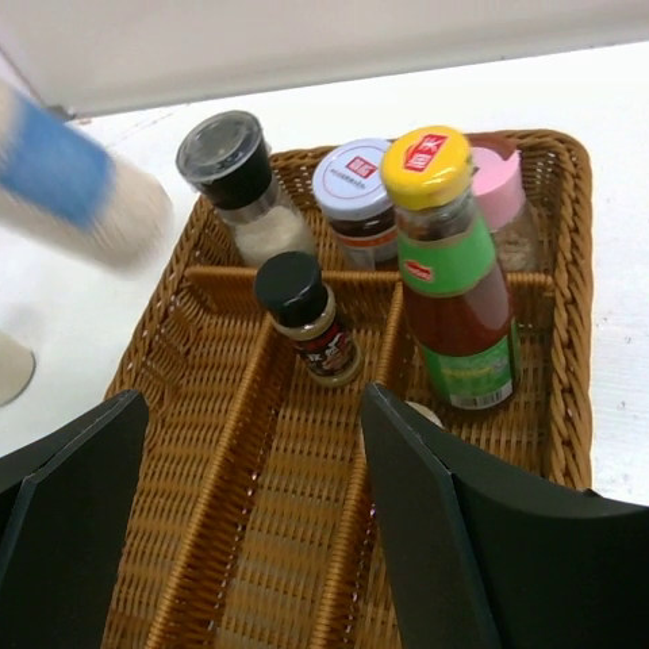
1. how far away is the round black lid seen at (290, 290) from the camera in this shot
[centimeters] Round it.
29 centimeters.
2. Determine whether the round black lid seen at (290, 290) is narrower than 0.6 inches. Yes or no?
No.
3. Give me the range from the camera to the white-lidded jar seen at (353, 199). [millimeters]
331 millimeters.
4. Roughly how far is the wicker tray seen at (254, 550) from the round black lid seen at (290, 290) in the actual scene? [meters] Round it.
0.16 meters.
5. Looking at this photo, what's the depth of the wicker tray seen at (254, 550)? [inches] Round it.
13 inches.
